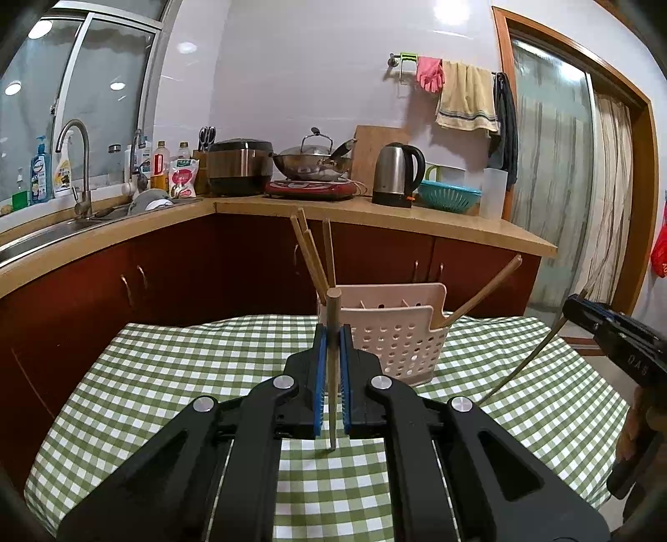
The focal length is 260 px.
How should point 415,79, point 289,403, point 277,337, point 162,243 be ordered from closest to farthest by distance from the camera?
1. point 289,403
2. point 277,337
3. point 162,243
4. point 415,79

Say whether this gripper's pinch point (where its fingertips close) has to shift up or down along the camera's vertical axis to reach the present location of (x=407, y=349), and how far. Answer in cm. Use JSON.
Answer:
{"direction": "down", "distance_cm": 7.0}

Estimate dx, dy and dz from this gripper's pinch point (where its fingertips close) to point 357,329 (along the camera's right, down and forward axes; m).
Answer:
(0.028, 0.035, 0.162)

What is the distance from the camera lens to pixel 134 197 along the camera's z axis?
85.4 centimetres

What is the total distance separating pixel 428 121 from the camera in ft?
3.375

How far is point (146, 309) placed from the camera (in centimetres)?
56.5

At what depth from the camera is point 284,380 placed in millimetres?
78

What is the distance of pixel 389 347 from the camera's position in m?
0.309

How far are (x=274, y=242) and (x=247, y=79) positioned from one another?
3.720ft

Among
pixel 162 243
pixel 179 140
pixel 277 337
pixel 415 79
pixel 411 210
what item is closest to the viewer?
pixel 277 337

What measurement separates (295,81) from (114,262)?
1.233 metres

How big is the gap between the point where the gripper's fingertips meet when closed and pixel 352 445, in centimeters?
21.6

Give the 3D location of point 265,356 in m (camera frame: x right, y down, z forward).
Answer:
(-0.114, 0.144, 0.401)

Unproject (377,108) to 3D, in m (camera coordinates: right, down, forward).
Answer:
(0.215, -0.788, 1.070)

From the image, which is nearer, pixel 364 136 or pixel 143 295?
pixel 143 295

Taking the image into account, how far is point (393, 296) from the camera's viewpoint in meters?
0.355

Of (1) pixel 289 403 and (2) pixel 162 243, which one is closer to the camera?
(1) pixel 289 403

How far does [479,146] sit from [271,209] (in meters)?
1.014

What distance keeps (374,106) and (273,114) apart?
548mm

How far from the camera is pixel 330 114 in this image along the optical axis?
3.725 feet

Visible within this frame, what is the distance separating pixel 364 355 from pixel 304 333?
1.303ft

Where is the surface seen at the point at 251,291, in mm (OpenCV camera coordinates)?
(-300, 80, 899)

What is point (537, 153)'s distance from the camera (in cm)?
108.9

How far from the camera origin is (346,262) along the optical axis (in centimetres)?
76.7

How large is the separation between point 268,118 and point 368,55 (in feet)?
2.114

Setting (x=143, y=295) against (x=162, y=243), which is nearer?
(x=143, y=295)

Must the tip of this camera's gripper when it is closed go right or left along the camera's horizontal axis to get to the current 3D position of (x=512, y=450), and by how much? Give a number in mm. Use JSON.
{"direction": "right", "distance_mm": 49}
